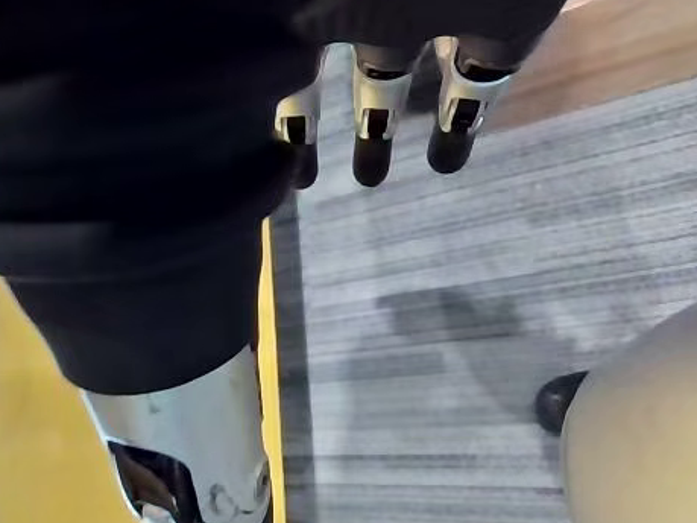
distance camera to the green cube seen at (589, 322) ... not found
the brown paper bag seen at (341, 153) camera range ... no brown paper bag visible
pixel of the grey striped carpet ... (466, 298)
